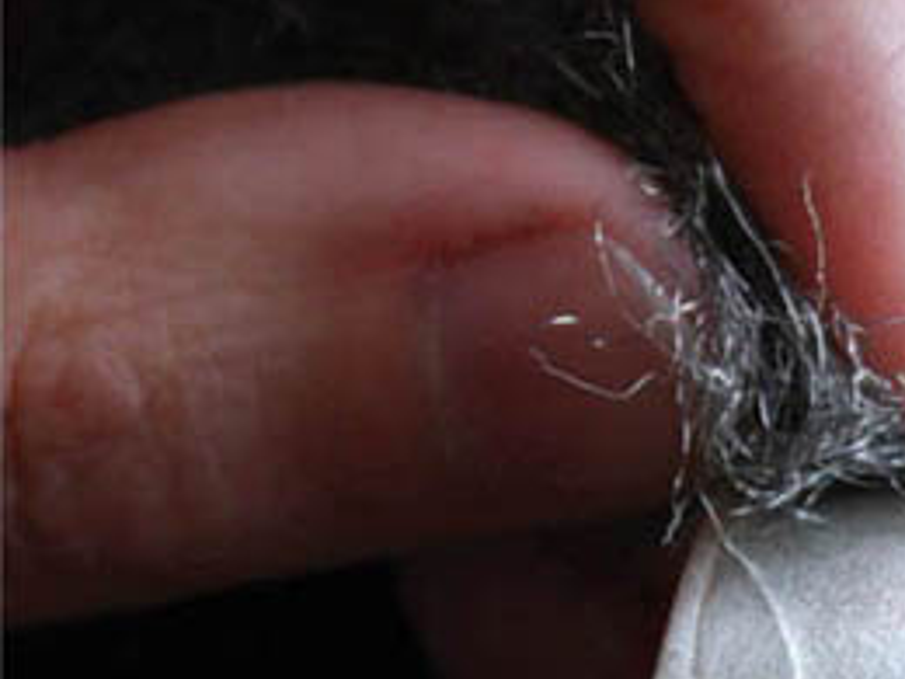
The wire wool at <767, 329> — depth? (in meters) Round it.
0.18 m from the camera.
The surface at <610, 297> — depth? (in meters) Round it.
0.18 m from the camera.
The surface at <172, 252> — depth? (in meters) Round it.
0.19 m from the camera.
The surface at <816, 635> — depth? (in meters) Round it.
0.17 m from the camera.
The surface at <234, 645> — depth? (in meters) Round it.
0.23 m from the camera.
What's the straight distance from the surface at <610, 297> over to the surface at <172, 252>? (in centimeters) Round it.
Roughly 2 cm in a straight line.
